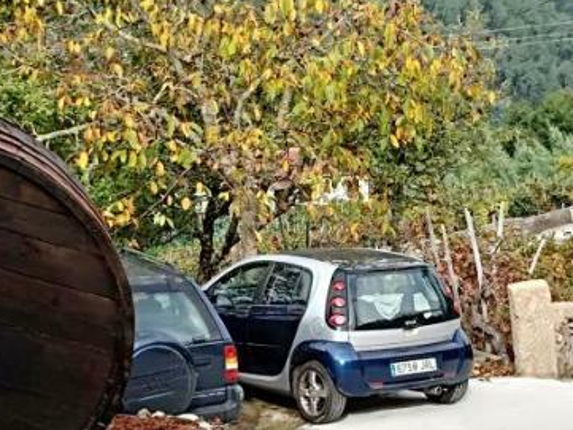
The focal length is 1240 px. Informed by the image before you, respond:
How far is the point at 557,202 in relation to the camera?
38689mm

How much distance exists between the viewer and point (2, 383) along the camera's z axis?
496cm

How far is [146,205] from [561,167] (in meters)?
27.2

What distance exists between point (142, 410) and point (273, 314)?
8.00ft

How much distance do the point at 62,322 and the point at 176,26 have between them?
351 inches

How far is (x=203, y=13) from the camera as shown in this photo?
14.0 meters

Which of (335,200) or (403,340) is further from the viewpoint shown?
(335,200)

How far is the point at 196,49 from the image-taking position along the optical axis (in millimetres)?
13849

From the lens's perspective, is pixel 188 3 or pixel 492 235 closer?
pixel 188 3

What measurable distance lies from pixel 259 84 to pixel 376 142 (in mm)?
2678

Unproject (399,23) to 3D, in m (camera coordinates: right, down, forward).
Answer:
(1.23, -2.09, 13.56)

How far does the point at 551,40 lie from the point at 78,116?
5114cm

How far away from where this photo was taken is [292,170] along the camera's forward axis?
45.5ft

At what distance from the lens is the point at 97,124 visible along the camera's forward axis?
44.8 ft

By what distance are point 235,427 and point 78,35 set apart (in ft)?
18.5

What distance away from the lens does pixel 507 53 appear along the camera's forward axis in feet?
199

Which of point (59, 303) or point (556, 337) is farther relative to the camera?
point (556, 337)

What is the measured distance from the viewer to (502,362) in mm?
14820

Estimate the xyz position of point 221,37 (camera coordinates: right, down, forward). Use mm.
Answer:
(-679, -1870, 13174)

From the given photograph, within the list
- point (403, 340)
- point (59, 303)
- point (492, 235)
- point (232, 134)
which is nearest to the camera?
point (59, 303)

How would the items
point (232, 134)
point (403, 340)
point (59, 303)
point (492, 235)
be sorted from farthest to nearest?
point (492, 235)
point (232, 134)
point (403, 340)
point (59, 303)

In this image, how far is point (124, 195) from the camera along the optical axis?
1637 cm

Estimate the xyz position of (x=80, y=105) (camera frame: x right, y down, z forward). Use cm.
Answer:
(-223, -118, 1360)
